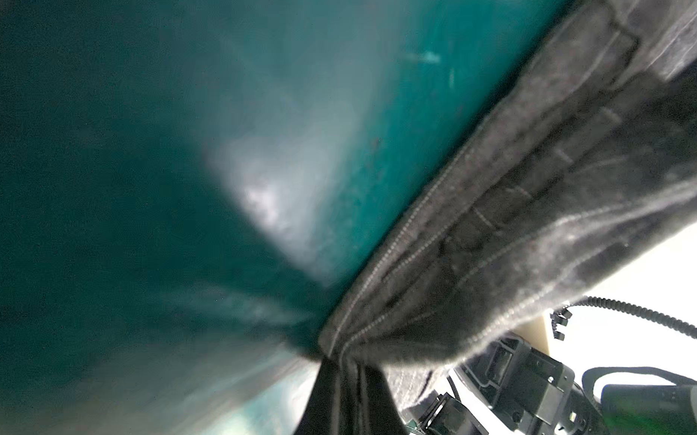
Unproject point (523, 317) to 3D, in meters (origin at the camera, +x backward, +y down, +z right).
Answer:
(-0.071, 0.026, 0.049)

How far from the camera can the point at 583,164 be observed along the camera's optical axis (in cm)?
5.6

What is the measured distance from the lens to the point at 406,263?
0.255ft

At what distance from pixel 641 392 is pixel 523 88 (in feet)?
1.081

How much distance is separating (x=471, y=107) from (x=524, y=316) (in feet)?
0.186

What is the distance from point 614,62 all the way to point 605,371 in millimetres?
343

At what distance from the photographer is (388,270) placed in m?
0.079

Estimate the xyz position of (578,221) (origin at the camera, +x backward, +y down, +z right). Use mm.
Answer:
(-55, 1, 50)

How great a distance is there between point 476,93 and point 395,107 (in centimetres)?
1.8

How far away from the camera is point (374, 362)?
0.080 m

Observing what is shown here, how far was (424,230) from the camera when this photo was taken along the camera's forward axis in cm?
7.3

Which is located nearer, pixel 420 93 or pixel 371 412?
pixel 420 93

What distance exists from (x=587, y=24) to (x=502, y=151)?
2.5 cm

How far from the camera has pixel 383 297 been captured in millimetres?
83

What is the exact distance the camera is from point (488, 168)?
2.40 inches

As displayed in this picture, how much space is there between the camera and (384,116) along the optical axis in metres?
0.041

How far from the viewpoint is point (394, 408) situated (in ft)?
0.214

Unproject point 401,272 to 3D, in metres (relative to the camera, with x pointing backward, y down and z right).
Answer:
(-0.079, 0.016, 0.016)

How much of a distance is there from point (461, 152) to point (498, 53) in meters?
0.018

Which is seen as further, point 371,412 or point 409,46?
point 371,412
